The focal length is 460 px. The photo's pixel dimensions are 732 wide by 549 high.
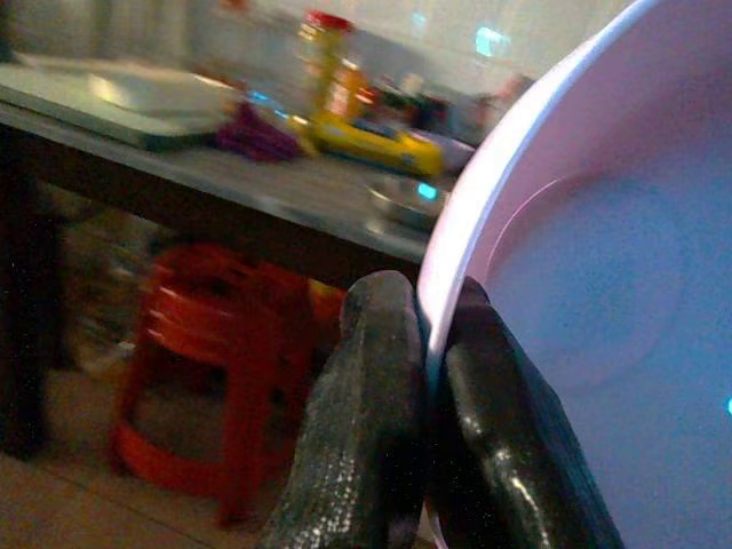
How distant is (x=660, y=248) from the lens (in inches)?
5.26

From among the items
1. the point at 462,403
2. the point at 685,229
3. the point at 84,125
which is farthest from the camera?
the point at 84,125

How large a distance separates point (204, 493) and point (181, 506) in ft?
0.275

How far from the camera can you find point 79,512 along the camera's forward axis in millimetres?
886

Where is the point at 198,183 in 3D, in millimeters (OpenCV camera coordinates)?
(-201, -103, 563)

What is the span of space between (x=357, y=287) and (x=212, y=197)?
1.695ft

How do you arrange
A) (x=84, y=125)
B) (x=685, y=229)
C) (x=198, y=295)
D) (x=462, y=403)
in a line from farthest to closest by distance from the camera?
(x=198, y=295)
(x=84, y=125)
(x=685, y=229)
(x=462, y=403)

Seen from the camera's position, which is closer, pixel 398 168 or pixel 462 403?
pixel 462 403

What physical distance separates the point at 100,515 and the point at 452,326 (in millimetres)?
1084

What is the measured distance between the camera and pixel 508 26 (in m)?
1.042

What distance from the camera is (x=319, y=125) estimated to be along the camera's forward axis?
841mm

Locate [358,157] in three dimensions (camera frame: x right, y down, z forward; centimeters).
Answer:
(-0.9, -20.6, 85.8)

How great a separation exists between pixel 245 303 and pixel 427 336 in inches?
31.60

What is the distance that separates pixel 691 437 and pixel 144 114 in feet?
2.465

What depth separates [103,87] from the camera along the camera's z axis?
0.665 metres

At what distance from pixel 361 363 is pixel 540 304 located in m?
0.083

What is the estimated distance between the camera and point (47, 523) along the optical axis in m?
0.861

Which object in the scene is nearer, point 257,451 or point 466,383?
point 466,383

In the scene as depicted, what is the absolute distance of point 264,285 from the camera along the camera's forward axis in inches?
35.11

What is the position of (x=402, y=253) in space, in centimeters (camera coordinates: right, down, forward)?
(4.3, -1.6, 51.5)

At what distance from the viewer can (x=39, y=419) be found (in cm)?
94.2

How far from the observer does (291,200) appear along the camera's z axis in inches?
22.10

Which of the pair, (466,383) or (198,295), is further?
(198,295)
